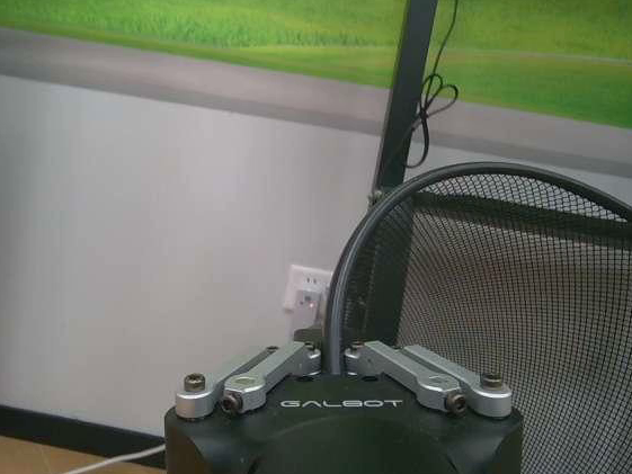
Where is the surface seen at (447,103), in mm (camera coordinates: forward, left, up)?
(789, -232, 238)

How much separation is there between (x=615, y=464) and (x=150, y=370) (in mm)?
872

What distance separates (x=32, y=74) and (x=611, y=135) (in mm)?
1048

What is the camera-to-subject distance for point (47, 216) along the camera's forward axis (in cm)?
81.4

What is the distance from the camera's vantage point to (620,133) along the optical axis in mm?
786

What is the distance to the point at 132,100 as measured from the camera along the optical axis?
797 mm

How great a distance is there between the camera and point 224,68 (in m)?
0.79

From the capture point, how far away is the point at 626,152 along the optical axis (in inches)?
31.03

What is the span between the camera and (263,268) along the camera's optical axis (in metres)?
0.81

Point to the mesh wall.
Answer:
[506, 342]

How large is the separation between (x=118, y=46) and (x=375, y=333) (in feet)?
2.24

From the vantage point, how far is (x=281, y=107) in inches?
31.25

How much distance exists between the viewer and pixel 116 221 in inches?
32.00

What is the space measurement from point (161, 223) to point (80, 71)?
12.39 inches

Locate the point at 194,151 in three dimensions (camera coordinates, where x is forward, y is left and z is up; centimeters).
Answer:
(80.2, 22.2, 15.7)
